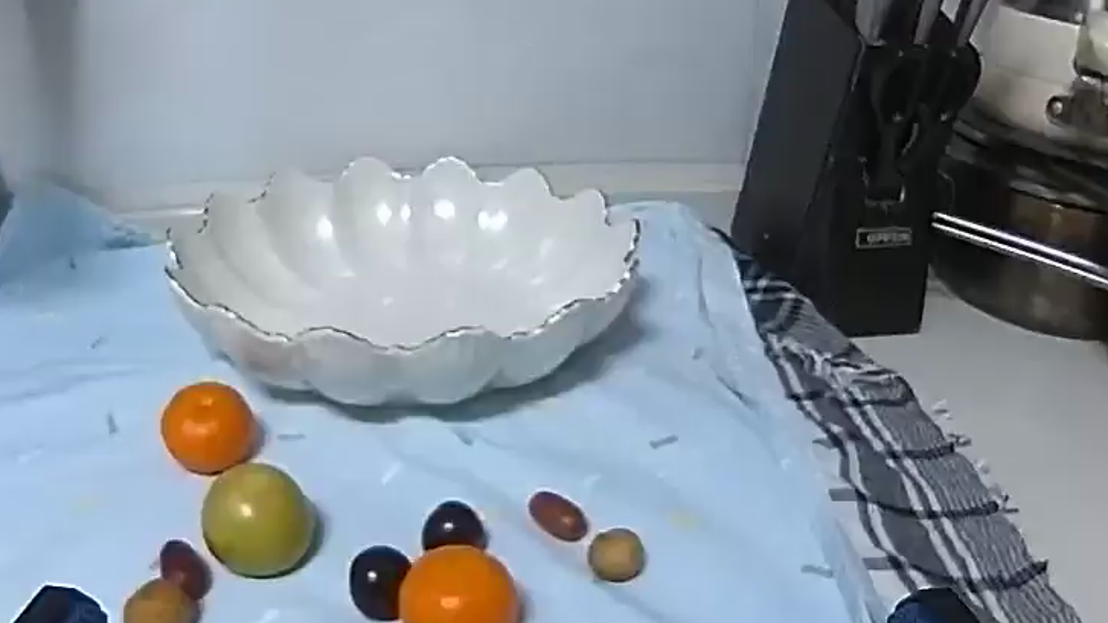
Q1. Taking the green fruit near x=258, y=518 as the reference, is the white scalloped bowl near x=377, y=285 closer or farther from the camera's point of view?
A1. Farther

Q2. In the robot's view, is the green fruit near x=258, y=518 wider than 2 cm? (yes/no)
A2. Yes

Q3. For the white scalloped bowl near x=377, y=285 to end up horizontally centred in the image, which way sideways does it need to move?
A3. Right

